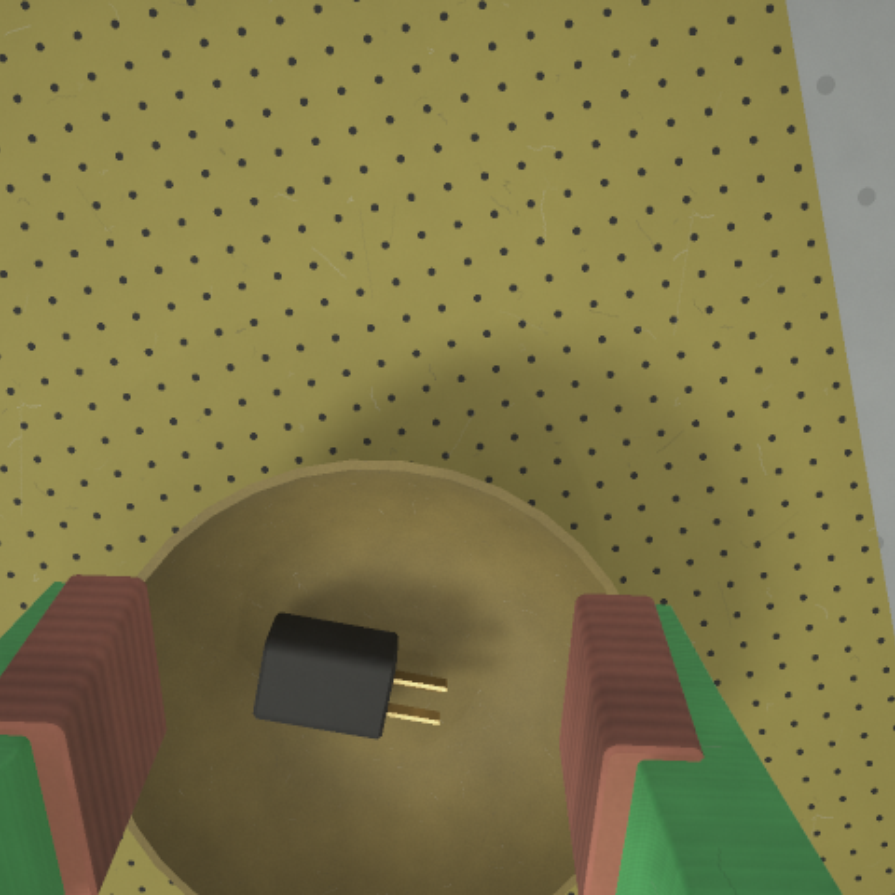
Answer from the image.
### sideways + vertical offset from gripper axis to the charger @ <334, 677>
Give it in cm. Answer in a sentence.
Getting the TCP in line with the charger @ <334, 677> takes 2.9 cm left and 12.4 cm down.

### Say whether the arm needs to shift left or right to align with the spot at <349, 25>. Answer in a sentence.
Relative to the gripper, the spot at <349, 25> is on the left.

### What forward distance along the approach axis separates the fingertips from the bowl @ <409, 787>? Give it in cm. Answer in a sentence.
The forward distance from the fingertips along the gripper's axis to the bowl @ <409, 787> is 15.7 cm.

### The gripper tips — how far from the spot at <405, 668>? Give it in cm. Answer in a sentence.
The distance separating the spot at <405, 668> from the fingertips is 22.1 cm.

